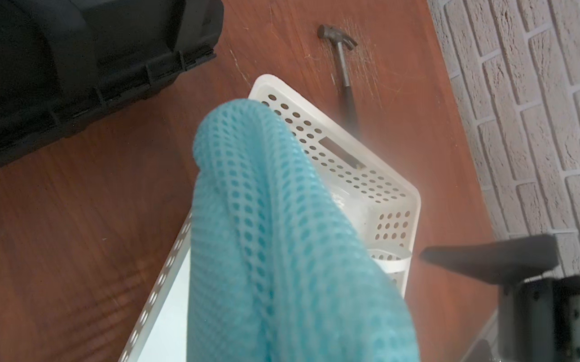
Estimate the camera's range to the white perforated basket at pixel (385,185). Use centimeters.
39.1 cm
Could you figure out which of the black toolbox at pixel (54,3) and the hammer at pixel (343,65) is farther away?
the hammer
camera to the spot at pixel (314,346) distance pls
Use centimeters.
7.4 cm
I'd like the distance from the camera to the spot at pixel (391,23). Use centimeters.
55.3 cm
Can you tell how far the spot at pixel (96,195) is from the camera? Use centimeters.
29.5 cm
Looking at this photo, would you say the spot at pixel (143,209) is nearer to the camera than the spot at pixel (485,79)? Return a boolean.
true
Please report the distance between the lens and the spot at pixel (73,149). Use centimeters.
29.3 cm
camera to the spot at pixel (368,111) distance pls
Use centimeters.
48.4 cm
